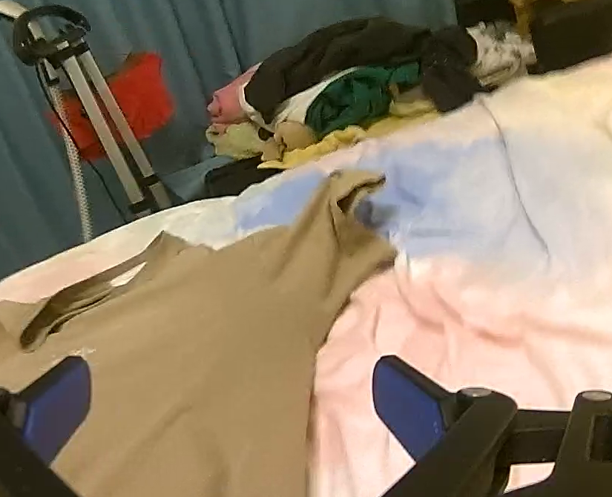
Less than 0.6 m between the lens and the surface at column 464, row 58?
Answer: No.
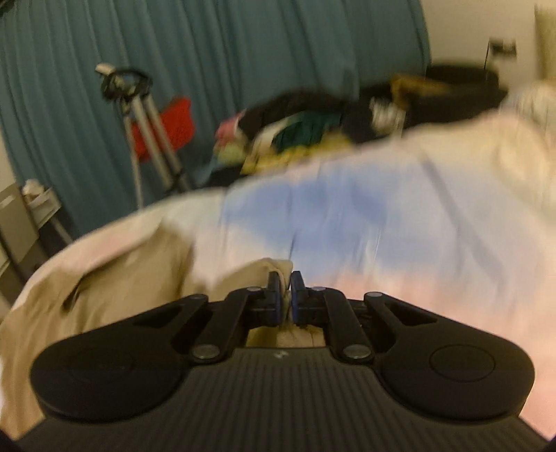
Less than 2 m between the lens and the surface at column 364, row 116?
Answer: Yes.
